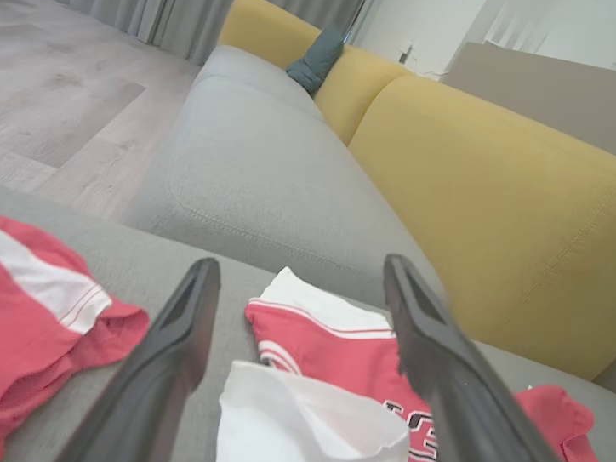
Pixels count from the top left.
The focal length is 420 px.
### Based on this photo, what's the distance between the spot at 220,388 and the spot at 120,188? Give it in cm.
105.9 centimetres

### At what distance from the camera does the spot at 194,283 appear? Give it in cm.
9.5 centimetres

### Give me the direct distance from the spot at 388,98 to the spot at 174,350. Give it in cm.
153.6 centimetres

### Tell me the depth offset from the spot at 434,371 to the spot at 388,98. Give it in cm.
141.8 centimetres

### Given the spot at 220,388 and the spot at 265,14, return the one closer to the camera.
The spot at 220,388

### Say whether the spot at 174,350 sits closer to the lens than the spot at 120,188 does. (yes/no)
Yes

